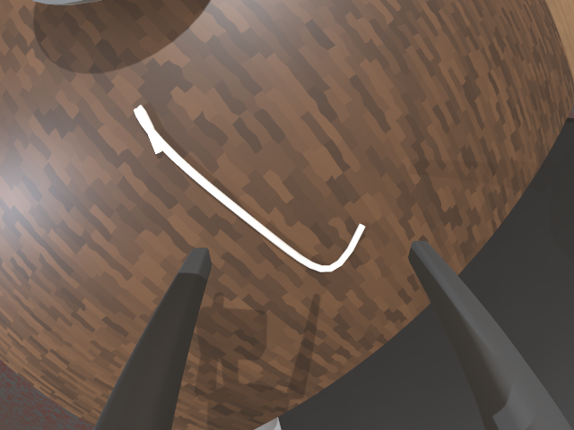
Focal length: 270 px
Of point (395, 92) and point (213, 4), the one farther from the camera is point (395, 92).
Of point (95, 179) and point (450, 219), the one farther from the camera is point (450, 219).
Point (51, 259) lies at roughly 17 centimetres from the camera.
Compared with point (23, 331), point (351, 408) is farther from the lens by 11 centimetres.
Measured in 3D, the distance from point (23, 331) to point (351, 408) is 41 centimetres.
